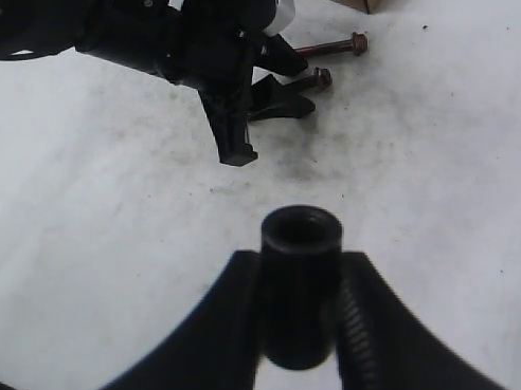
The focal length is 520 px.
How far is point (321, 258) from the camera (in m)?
0.105
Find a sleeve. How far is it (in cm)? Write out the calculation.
Pixel: (299, 307)
Edges: (296, 370), (303, 205)
Apparent size = sqrt((303 - 296)**2 + (370 - 205)**2) = 165 px
True size ~ 3.6 cm
Depth = focal length * true size / apparent size = 520 * 3.6 / 165 = 11.3 cm
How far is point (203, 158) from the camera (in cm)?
46.4
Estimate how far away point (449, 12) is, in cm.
43.4
